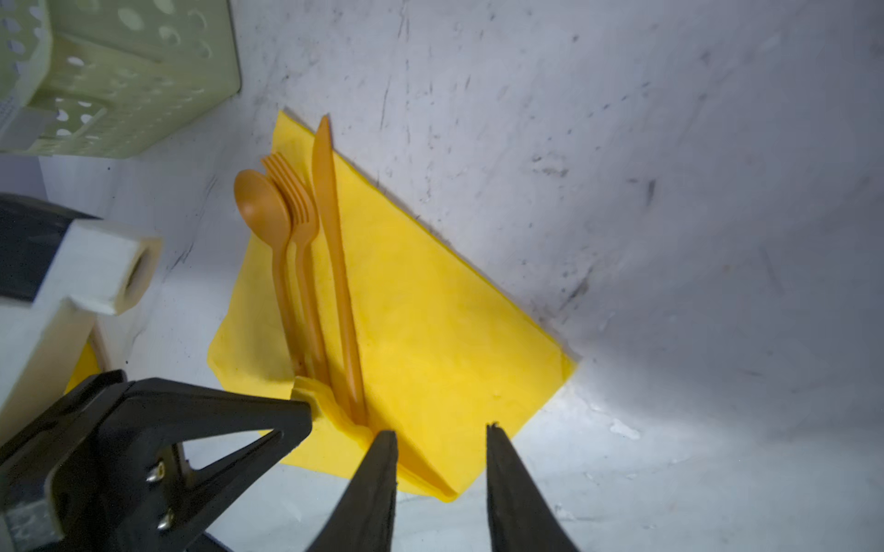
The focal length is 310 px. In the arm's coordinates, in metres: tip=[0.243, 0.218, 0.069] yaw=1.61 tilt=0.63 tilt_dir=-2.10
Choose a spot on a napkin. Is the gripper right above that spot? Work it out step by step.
Napkin: at (431, 344)
Spot straight below the gripper: (492, 373)
Offset right in the picture: about -0.031 m
Offset up in the picture: about 0.007 m
Picture right, in the arm's axes = (cos(yaw), sin(yaw)) = (cos(1.61), sin(1.61)) = (-0.039, 0.999)
Picture up, in the arm's axes = (-sin(yaw), cos(yaw)) = (-0.999, -0.039)
Move = offset right * picture right + offset up * picture up = -0.031 * (-0.039, 0.999) + 0.007 * (-0.999, -0.039) = (-0.006, -0.031) m
Target = tip + move = (0.243, 0.218) + (-0.006, -0.031) = (0.237, 0.187) m
Distance to move = sqrt((-0.006)^2 + (-0.031)^2) = 0.032 m
Lined up (within 0.02 m)? 0.032 >= 0.02, so no
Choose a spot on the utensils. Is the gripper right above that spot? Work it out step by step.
Utensils: at (306, 286)
Spot straight below the gripper: (492, 373)
Offset right in the picture: about -0.112 m
Offset up in the picture: about 0.026 m
Picture right, in the arm's axes = (cos(yaw), sin(yaw)) = (cos(1.61), sin(1.61)) = (-0.039, 0.999)
Picture up, in the arm's axes = (-sin(yaw), cos(yaw)) = (-0.999, -0.039)
Move = offset right * picture right + offset up * picture up = -0.112 * (-0.039, 0.999) + 0.026 * (-0.999, -0.039) = (-0.022, -0.113) m
Target = tip + move = (0.243, 0.218) + (-0.022, -0.113) = (0.221, 0.105) m
Distance to move = sqrt((-0.022)^2 + (-0.113)^2) = 0.115 m
Lined up (within 0.02 m)? 0.115 >= 0.02, so no
